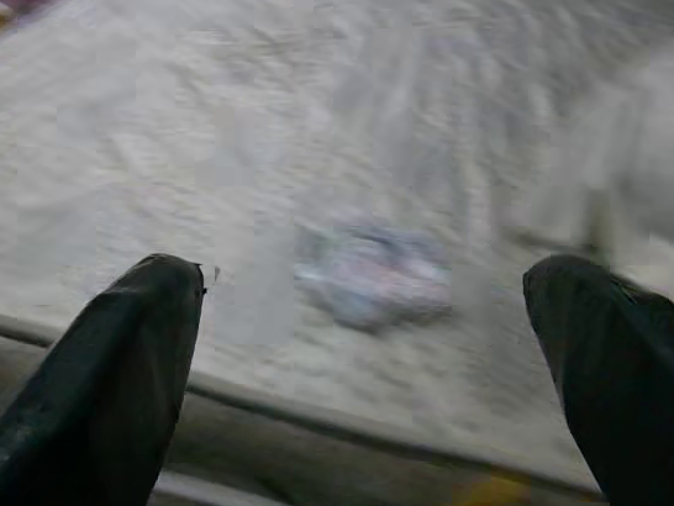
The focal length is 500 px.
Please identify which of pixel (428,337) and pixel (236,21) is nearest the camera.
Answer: pixel (428,337)
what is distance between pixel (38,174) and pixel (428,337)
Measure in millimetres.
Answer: 328 mm
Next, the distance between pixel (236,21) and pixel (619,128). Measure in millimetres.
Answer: 498 mm
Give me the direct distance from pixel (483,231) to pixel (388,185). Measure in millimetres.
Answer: 87 mm
